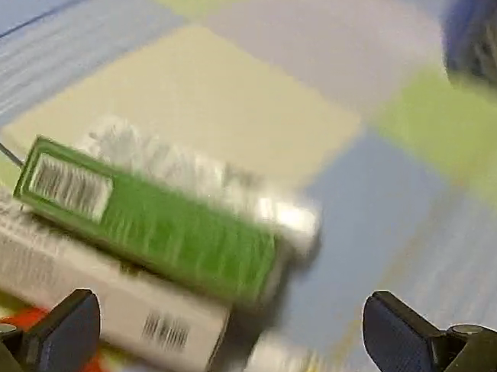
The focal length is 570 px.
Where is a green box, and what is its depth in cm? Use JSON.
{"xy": [217, 254], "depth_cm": 21.3}
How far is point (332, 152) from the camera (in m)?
0.344
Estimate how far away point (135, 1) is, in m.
0.415
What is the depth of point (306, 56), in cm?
40.5
